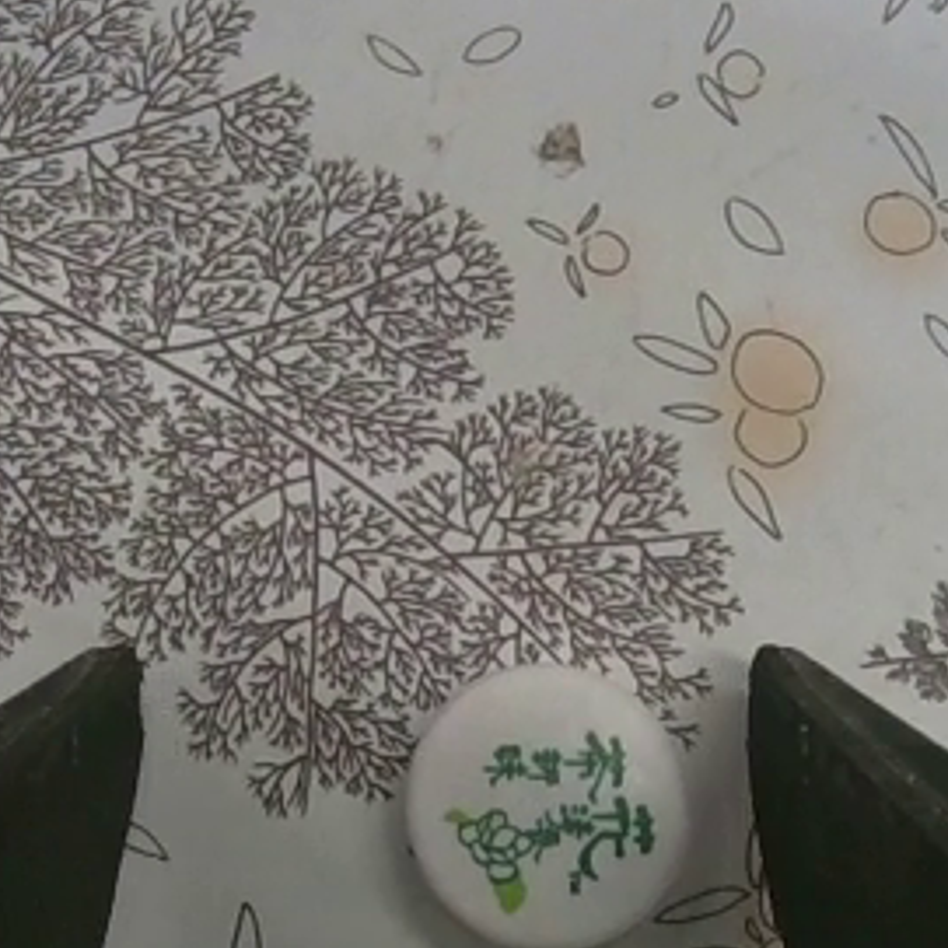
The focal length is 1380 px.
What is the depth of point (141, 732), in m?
0.15
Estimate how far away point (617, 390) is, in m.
0.16
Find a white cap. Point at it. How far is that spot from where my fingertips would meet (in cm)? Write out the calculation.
Where the fingertips would meet: pixel (439, 685), depth ≈ 14.9 cm
White cap: pixel (540, 823), depth ≈ 14.1 cm
Ahead = object depth − fingertip depth = 14.1 − 14.9 = -0.8 cm
Right of the fingertips ≈ 1.0 cm
Down from the fingertips ≈ 1.3 cm
Straight-line distance = √(ahead² + right² + down²) = √((-0.8)² + 1.0² + 1.3²) = 1.8 cm
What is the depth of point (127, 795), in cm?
14.6
